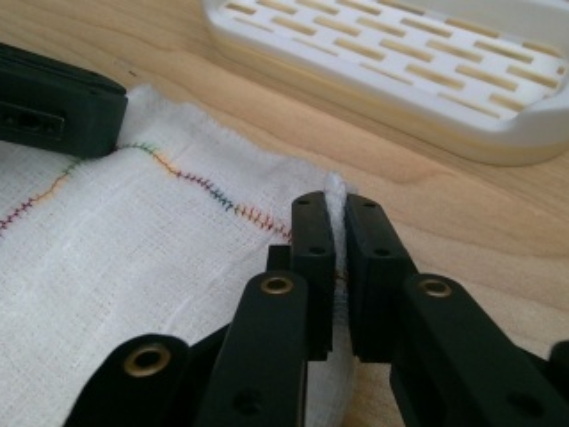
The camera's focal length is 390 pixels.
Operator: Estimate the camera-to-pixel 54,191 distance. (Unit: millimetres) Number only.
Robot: 130
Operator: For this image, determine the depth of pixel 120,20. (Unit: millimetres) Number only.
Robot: 202
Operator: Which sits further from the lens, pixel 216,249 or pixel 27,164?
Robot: pixel 27,164
